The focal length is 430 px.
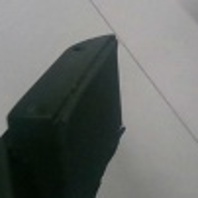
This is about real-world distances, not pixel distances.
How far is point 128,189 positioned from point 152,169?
0.011 m

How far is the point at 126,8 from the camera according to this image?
0.192 meters

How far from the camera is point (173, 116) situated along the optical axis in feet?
0.555

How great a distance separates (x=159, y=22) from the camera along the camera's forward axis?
0.602 ft

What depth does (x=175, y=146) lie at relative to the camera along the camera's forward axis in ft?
0.543

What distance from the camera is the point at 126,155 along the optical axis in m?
0.172

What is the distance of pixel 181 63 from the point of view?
174 mm

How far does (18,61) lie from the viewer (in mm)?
205

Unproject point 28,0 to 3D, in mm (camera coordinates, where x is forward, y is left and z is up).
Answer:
(213, 32, 47)

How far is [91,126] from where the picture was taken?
0.086m

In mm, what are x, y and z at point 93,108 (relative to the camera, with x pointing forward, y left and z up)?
(86, 1, -2)

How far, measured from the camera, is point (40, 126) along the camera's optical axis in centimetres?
7.4

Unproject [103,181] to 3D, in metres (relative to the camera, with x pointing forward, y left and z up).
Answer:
(0.173, -0.003, -0.031)
